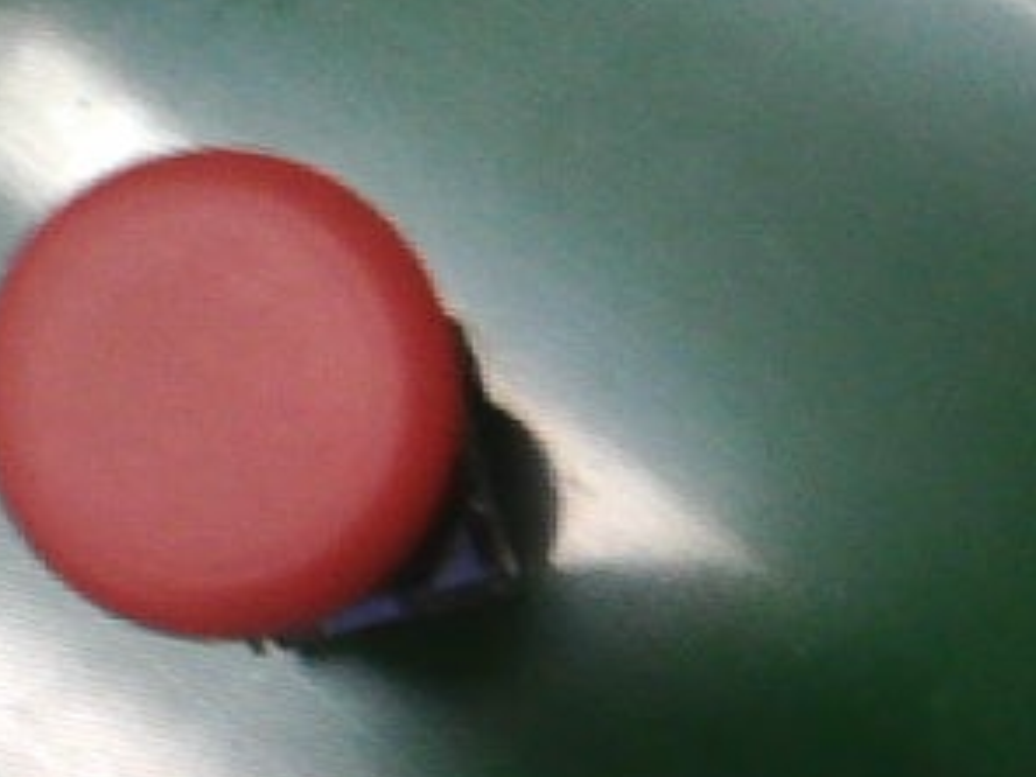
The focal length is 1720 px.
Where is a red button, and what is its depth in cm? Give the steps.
Pixel: (222, 393)
Edge pixels: (222, 152), (222, 635)
Span in pixels = 635 - 152 = 483 px
Actual span: about 3.4 cm
Depth = focal length * actual span / span in pixels = 1720 * 3.4 / 483 = 12.1 cm
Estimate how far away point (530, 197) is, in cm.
20.3
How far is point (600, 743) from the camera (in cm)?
19.8
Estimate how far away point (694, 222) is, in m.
0.201
